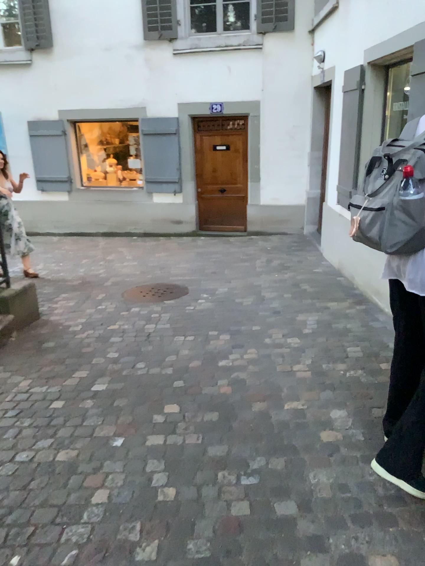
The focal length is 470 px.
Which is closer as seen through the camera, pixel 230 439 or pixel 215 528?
pixel 215 528

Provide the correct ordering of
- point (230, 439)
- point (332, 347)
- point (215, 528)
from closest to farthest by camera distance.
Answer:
point (215, 528), point (230, 439), point (332, 347)

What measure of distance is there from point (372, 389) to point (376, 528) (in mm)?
1086

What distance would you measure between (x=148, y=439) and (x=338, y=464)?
37.0 inches

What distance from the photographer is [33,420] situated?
2695mm

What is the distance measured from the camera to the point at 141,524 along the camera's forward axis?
1.85 metres

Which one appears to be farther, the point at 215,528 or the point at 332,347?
the point at 332,347

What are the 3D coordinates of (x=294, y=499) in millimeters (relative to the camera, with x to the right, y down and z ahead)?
(338, 910, 1933)

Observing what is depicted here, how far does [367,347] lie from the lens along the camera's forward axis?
3.37m

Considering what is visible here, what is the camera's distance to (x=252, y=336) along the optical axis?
3760 mm

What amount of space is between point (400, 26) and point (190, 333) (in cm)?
291

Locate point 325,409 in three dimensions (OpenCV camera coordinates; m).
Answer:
(0.62, 0.72, 2.59)

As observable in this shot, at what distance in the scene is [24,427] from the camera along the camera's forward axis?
8.63 feet

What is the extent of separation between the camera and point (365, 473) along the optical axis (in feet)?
6.77

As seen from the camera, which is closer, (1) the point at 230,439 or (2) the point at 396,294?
(2) the point at 396,294

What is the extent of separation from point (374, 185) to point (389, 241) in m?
0.22

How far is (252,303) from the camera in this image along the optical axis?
4613 millimetres

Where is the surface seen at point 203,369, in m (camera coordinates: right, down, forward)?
(-0.05, 0.63, 3.21)

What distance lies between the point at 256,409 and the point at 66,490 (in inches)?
42.4

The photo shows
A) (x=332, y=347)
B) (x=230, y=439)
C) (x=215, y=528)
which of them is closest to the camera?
(x=215, y=528)

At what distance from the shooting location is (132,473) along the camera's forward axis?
85.3 inches

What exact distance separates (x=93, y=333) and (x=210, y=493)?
2.30 m

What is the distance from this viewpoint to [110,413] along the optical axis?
2703 millimetres
